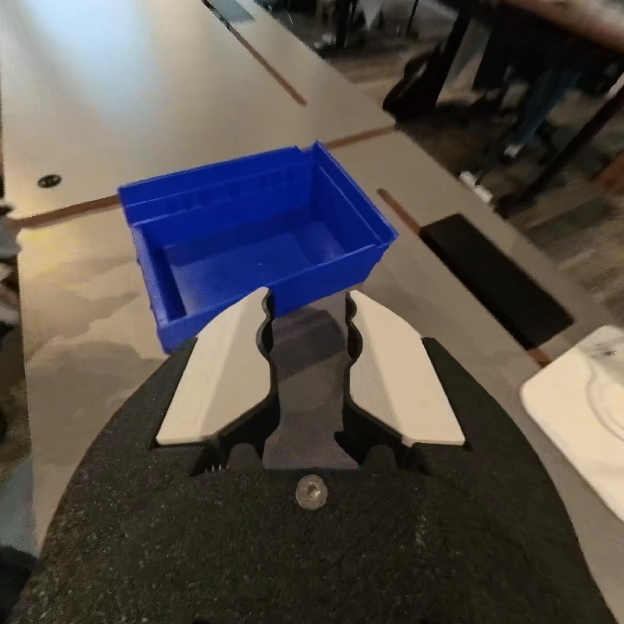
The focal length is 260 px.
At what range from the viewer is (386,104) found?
196.3cm

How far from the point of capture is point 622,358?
0.362 meters

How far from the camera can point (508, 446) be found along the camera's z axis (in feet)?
0.196

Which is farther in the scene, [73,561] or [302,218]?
[302,218]

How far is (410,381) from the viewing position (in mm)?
76

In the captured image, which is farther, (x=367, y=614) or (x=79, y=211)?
(x=79, y=211)

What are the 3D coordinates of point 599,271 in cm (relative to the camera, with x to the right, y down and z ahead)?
(152.5, -21.3, 138.7)

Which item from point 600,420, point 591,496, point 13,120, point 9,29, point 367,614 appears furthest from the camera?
point 9,29

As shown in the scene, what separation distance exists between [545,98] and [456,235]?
68.75 inches

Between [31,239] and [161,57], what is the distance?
2.048 feet

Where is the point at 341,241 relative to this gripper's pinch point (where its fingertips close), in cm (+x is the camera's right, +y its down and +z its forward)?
(4.8, -10.4, 28.4)

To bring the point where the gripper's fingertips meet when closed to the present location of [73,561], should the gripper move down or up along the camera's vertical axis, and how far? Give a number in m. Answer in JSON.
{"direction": "down", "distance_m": 0.051}

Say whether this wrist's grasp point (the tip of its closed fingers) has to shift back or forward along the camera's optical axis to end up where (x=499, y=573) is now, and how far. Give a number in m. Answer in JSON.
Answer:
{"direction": "back", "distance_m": 0.103}

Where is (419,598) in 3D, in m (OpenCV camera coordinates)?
(0.015, 0.041, 0.037)

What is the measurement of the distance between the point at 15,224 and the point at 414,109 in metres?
2.434

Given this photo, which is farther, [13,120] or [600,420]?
[13,120]

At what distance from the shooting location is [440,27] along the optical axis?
3.013 m

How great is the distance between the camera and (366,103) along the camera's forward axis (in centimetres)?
64.2

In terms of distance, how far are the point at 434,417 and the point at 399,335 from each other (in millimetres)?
33

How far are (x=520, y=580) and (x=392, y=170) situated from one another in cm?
62.0

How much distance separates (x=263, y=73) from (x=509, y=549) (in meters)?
0.929

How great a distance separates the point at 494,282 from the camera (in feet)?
1.378

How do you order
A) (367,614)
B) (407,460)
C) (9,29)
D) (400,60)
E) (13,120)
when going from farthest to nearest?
(400,60)
(9,29)
(13,120)
(407,460)
(367,614)

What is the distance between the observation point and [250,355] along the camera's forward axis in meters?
0.085

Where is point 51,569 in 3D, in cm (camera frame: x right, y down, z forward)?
(-4.2, 4.2, 4.3)

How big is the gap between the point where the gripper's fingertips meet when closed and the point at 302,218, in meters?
0.351

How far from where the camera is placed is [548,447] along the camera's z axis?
30.8 cm
